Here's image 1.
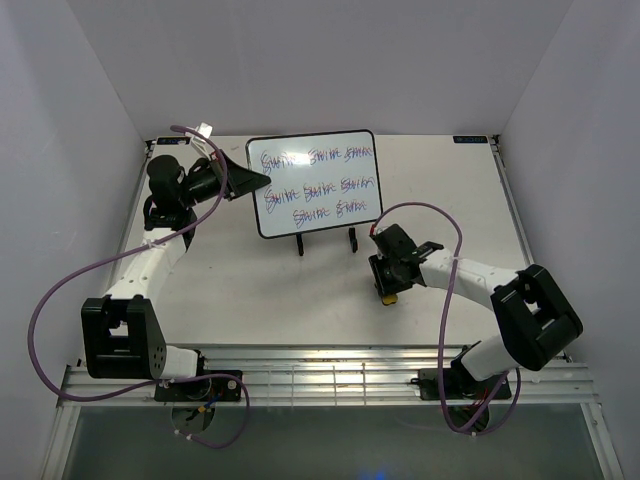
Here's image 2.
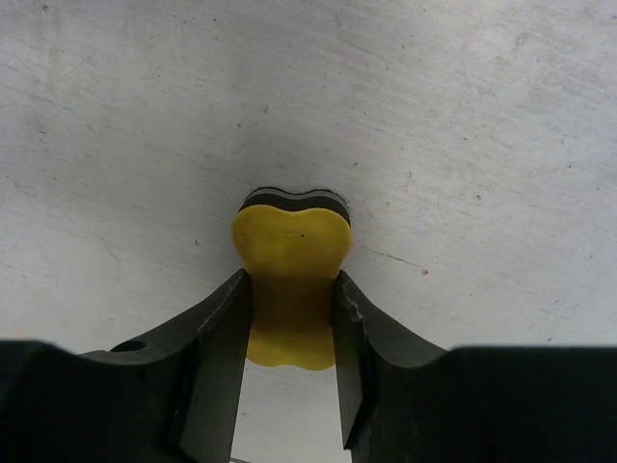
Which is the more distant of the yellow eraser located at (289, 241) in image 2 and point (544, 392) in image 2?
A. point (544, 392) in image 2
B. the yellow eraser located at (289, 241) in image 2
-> B. the yellow eraser located at (289, 241) in image 2
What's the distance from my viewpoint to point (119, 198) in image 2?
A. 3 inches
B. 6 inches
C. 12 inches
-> B. 6 inches
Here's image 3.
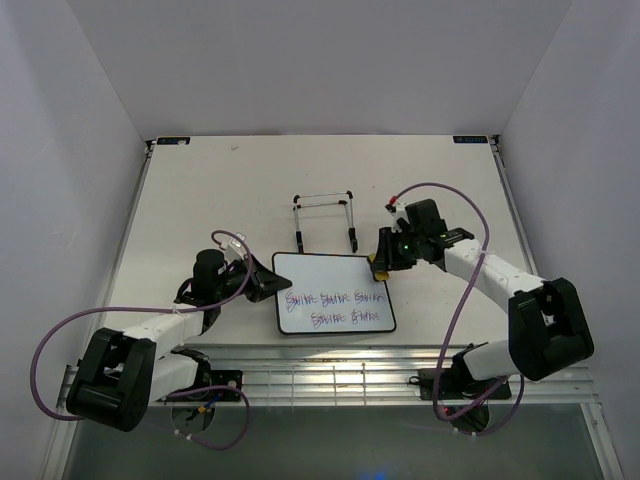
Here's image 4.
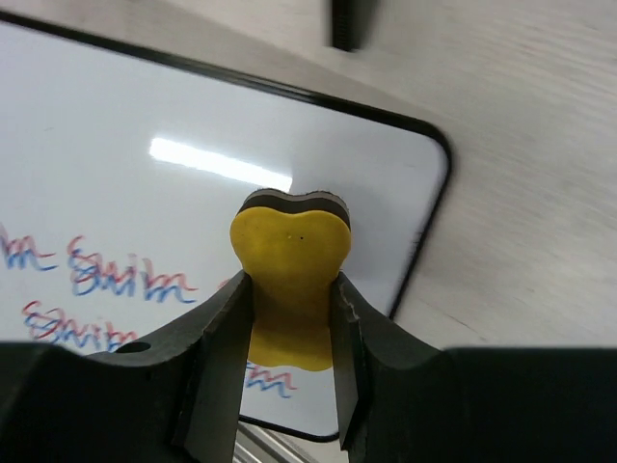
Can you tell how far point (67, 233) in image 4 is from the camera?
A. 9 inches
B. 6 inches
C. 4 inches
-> A. 9 inches
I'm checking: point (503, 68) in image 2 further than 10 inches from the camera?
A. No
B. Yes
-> A. No
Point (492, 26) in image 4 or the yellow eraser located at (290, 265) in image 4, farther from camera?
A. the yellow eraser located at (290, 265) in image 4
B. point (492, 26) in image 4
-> B. point (492, 26) in image 4
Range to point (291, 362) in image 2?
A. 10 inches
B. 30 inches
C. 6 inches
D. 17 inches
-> C. 6 inches
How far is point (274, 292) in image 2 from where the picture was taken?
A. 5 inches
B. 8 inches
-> A. 5 inches
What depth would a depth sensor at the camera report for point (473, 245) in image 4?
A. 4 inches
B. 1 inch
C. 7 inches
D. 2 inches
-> C. 7 inches
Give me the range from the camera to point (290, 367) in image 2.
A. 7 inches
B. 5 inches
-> A. 7 inches
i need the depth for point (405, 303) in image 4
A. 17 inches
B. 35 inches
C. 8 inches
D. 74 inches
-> C. 8 inches
